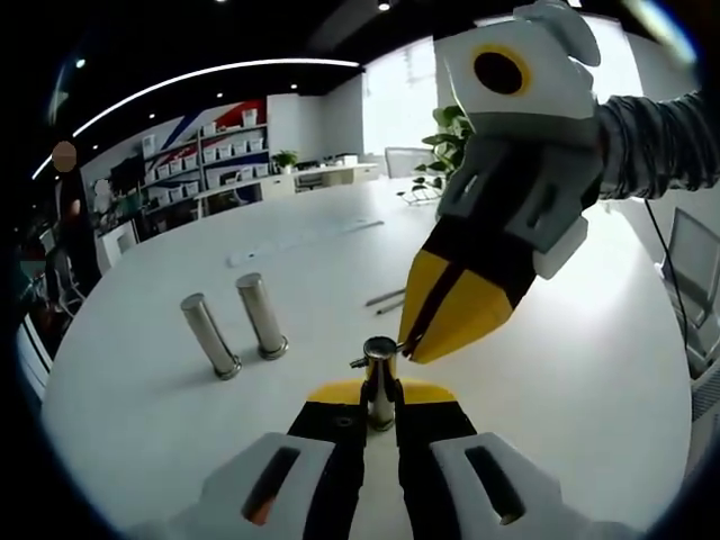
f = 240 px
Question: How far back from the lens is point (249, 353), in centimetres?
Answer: 16.9 centimetres.

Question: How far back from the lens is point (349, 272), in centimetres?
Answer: 28.5 centimetres.

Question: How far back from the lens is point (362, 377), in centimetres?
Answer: 15.3 centimetres.

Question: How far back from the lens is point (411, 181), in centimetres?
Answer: 109.1 centimetres.

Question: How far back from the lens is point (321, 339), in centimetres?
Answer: 18.7 centimetres.

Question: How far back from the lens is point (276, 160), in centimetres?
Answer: 286.3 centimetres.

